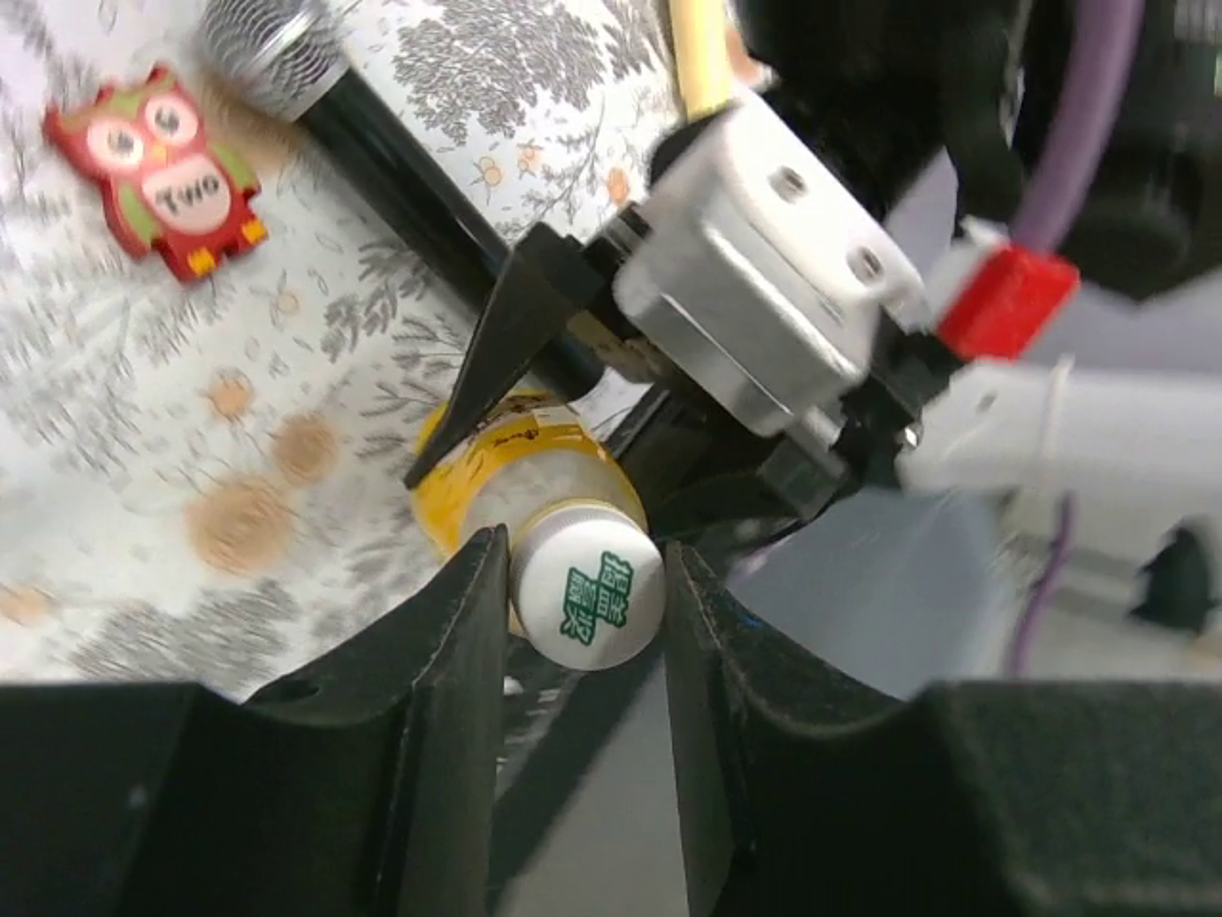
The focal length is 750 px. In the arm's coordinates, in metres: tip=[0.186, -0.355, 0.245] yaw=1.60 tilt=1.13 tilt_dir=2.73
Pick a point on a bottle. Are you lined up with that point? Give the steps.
Bottle: at (531, 472)
Where the gripper would land if lowered vertically: (237, 536)
Error right in the picture: about 0.009 m
Error up in the picture: about 0.018 m
Picture right, in the arm's axes = (cos(yaw), sin(yaw)) = (cos(1.60), sin(1.60)) = (-0.029, 1.000)
Picture up, in the arm's axes = (-sin(yaw), cos(yaw)) = (-1.000, -0.029)
Move = error right * picture right + error up * picture up = 0.009 * (-0.029, 1.000) + 0.018 * (-1.000, -0.029) = (-0.018, 0.008) m
New position = tip + move = (0.186, -0.355) + (-0.018, 0.008) = (0.168, -0.347) m
Distance to move = sqrt((-0.018)^2 + 0.008^2) = 0.01970 m
Lined up (within 0.02 m)? 0.01970 < 0.02, so yes
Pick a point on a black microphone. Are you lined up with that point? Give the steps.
Black microphone: at (273, 48)
Where the gripper would land if lowered vertically: (237, 536)
Error right in the picture: about -0.014 m, ignoring height (the point only appears right of the landing spot because of the viewpoint)
Error up in the picture: about 0.180 m
Picture right, in the arm's axes = (cos(yaw), sin(yaw)) = (cos(1.60), sin(1.60)) = (-0.029, 1.000)
Picture up, in the arm's axes = (-sin(yaw), cos(yaw)) = (-1.000, -0.029)
Move = error right * picture right + error up * picture up = -0.014 * (-0.029, 1.000) + 0.180 * (-1.000, -0.029) = (-0.180, -0.019) m
New position = tip + move = (0.186, -0.355) + (-0.180, -0.019) = (0.006, -0.374) m
Distance to move = sqrt((-0.180)^2 + (-0.019)^2) = 0.181 m
Lined up (within 0.02 m)? 0.181 >= 0.02, so no
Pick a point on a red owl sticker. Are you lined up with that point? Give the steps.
Red owl sticker: at (180, 190)
Where the gripper would land if lowered vertically: (237, 536)
Error right in the picture: about -0.035 m
Error up in the picture: about 0.130 m
Picture right, in the arm's axes = (cos(yaw), sin(yaw)) = (cos(1.60), sin(1.60)) = (-0.029, 1.000)
Picture up, in the arm's axes = (-sin(yaw), cos(yaw)) = (-1.000, -0.029)
Move = error right * picture right + error up * picture up = -0.035 * (-0.029, 1.000) + 0.130 * (-1.000, -0.029) = (-0.129, -0.039) m
New position = tip + move = (0.186, -0.355) + (-0.129, -0.039) = (0.057, -0.394) m
Distance to move = sqrt((-0.129)^2 + (-0.039)^2) = 0.135 m
Lined up (within 0.02 m)? 0.135 >= 0.02, so no
